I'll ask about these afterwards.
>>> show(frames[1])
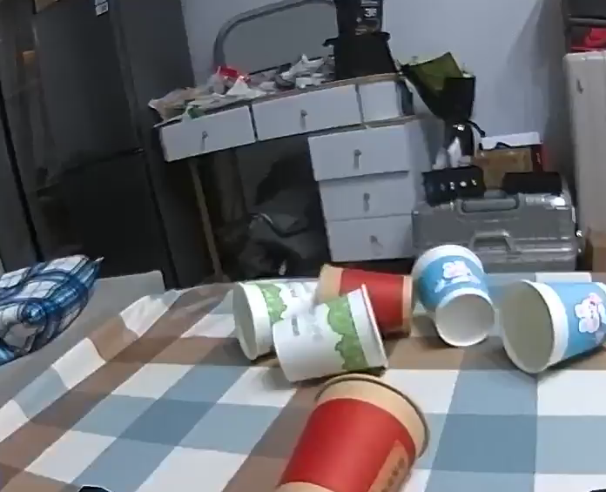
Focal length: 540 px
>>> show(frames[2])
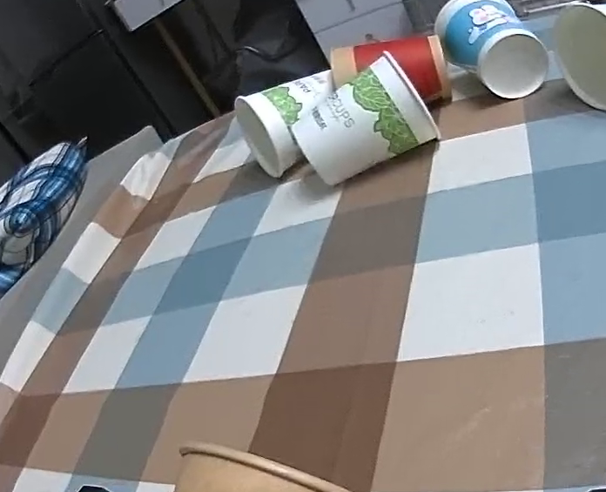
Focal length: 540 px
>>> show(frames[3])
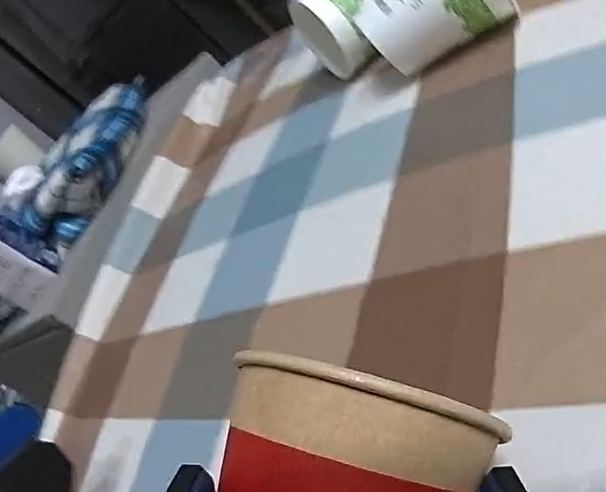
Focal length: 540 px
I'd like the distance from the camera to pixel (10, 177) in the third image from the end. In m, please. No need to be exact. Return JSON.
{"value_m": 2.5}
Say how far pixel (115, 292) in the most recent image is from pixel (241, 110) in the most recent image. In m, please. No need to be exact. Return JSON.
{"value_m": 0.2}
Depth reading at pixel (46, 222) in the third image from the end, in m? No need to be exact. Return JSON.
{"value_m": 2.5}
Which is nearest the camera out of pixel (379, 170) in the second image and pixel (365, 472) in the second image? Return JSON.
{"value": "pixel (365, 472) in the second image"}
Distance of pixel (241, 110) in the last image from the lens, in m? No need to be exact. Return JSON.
{"value_m": 0.5}
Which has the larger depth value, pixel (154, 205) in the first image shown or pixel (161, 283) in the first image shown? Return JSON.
{"value": "pixel (154, 205) in the first image shown"}
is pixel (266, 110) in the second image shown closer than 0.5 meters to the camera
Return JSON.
{"value": true}
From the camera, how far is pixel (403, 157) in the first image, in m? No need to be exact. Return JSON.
{"value_m": 1.7}
